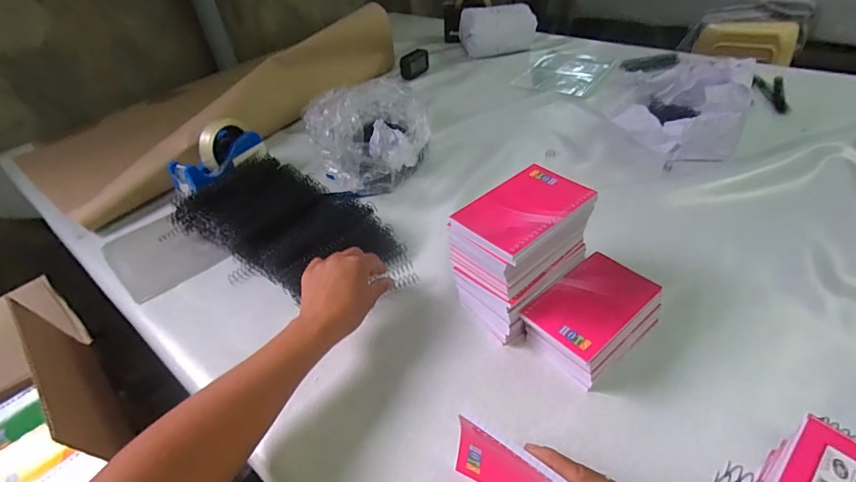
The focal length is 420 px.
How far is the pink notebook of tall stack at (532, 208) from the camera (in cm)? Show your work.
Edges: (449, 229), (596, 192)
True size: about 14.9 cm
Size in the image = sqrt((596 - 449)^2 + (229 - 192)^2) = 152 px
Depth = focal length * true size / size in the image = 420 * 14.9 / 152 = 41.2 cm
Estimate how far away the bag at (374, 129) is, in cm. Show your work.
Edges: (306, 130), (430, 130)
True size: about 20.3 cm
Size in the image = 430 - 306 = 124 px
Depth = focal length * true size / size in the image = 420 * 20.3 / 124 = 68.8 cm
